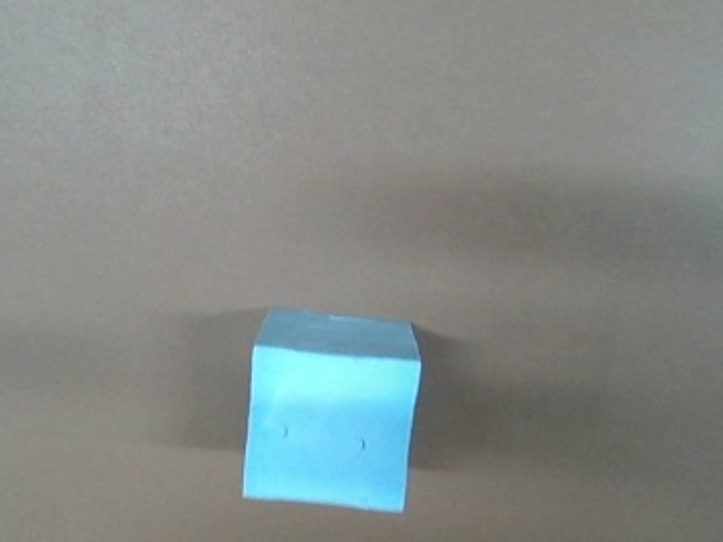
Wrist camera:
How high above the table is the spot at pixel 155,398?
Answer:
It's 0.0 inches up.
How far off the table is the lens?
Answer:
It's 12.9 inches up.
